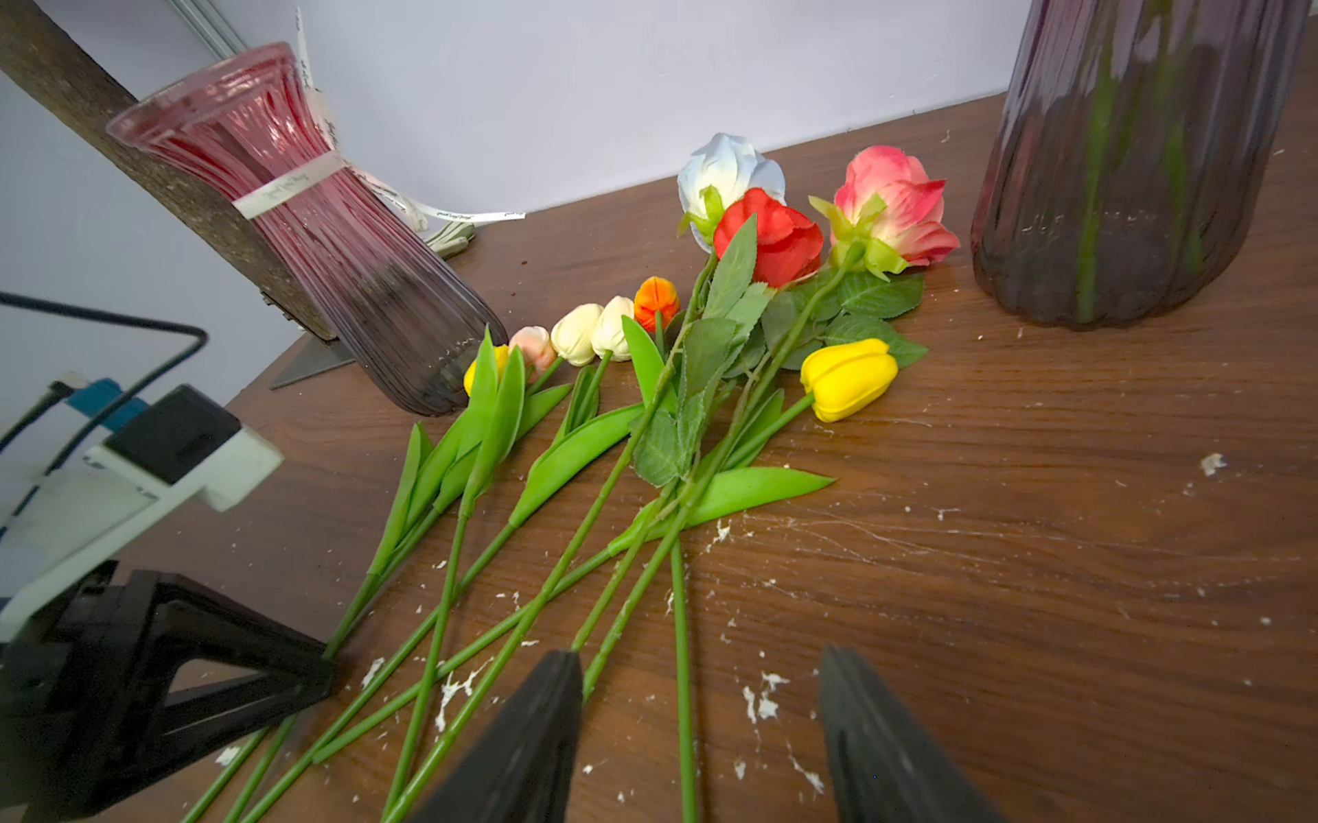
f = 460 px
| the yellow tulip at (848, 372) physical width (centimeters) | 4 |
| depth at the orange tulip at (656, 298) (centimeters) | 32 |
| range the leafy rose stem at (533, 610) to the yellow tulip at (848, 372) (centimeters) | 19 |
